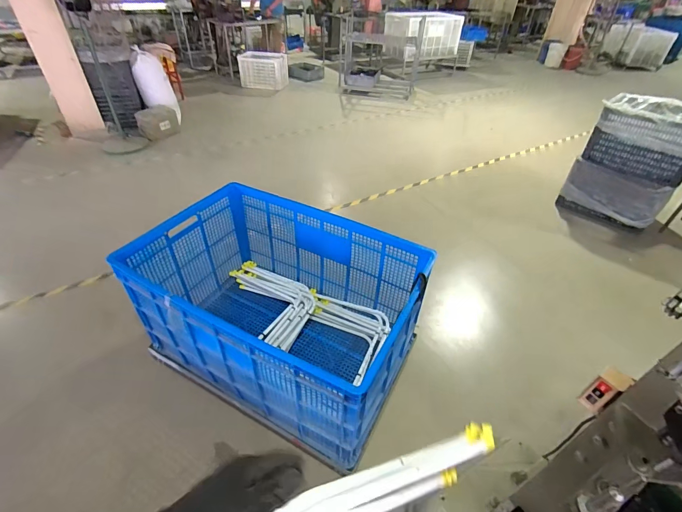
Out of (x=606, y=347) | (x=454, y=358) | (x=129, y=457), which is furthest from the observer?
(x=454, y=358)

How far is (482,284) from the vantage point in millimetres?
2364

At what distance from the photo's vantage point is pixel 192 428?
4.773 ft

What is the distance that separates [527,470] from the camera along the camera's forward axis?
1.329m

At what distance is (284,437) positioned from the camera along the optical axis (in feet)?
4.619

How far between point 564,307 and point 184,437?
1.962 meters

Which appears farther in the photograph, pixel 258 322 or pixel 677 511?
pixel 258 322

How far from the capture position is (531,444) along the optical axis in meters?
1.524

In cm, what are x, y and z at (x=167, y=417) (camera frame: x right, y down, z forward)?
(-73.4, 68.4, 147.7)

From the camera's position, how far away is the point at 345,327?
69.26 inches

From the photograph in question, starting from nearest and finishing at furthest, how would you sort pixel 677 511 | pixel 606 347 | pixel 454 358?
pixel 677 511 → pixel 606 347 → pixel 454 358

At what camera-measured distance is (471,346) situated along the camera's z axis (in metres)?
1.885

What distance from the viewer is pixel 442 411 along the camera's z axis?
1.898 metres

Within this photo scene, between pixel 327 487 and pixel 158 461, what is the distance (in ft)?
4.327

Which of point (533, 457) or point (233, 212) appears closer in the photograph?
point (533, 457)

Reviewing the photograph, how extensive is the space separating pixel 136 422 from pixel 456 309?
6.442 feet

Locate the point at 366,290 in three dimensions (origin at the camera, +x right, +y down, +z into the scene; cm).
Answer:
(12.7, 17.4, 173.1)

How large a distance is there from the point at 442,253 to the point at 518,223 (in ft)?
2.094

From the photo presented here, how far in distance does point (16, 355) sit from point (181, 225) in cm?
130.3

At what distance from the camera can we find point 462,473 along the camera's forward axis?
4.415ft

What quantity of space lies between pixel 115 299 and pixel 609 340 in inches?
102.34

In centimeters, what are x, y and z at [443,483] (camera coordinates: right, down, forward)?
(18.2, 40.4, 62.0)

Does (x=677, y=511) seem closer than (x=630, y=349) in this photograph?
Yes
